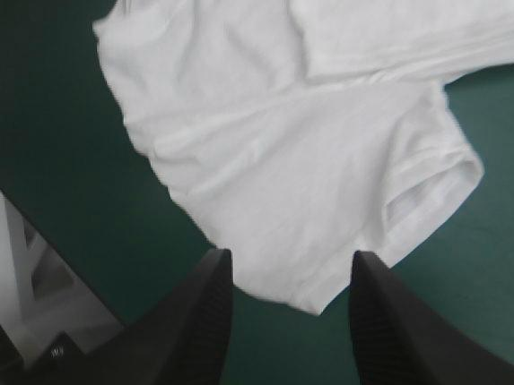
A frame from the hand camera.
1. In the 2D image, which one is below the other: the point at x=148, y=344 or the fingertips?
In the 2D image, the point at x=148, y=344 is below the fingertips.
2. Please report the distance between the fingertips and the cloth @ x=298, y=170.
Estimated at 18.1 centimetres.
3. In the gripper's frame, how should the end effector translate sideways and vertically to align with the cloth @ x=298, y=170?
It's 0.7 centimetres right and 3.6 centimetres down.
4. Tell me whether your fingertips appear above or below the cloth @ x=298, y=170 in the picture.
The fingertips appear below the cloth @ x=298, y=170 in the picture.
